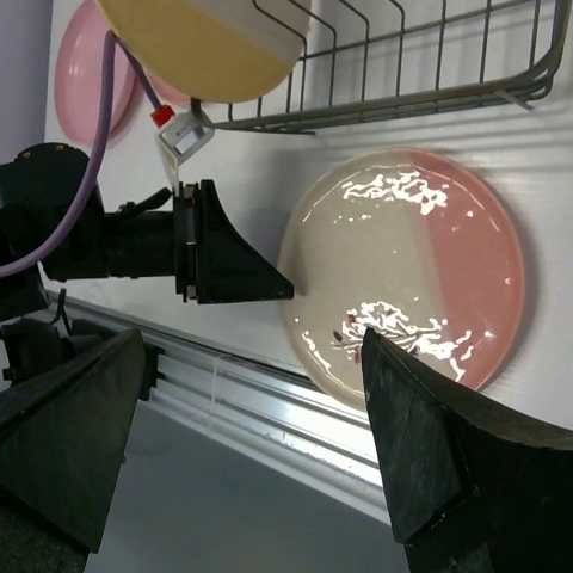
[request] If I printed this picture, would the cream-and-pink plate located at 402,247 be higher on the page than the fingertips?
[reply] Yes.
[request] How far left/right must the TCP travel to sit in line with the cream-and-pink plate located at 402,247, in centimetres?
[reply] Right by 11.0 centimeters.
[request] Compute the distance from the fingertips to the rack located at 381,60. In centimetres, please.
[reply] 31.6 centimeters.
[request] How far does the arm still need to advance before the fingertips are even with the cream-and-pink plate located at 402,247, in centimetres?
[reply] 17.8 centimeters.
